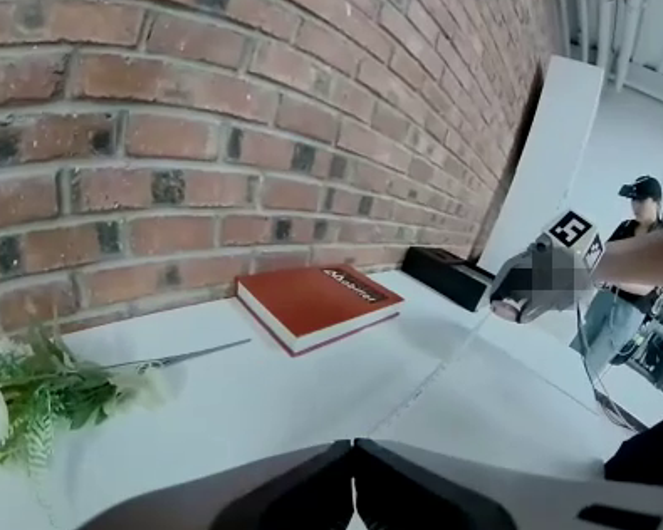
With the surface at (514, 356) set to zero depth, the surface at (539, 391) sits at -9.7 cm.
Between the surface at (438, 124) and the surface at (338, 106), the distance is 34.5 cm.
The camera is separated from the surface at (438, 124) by 59.8 cm.
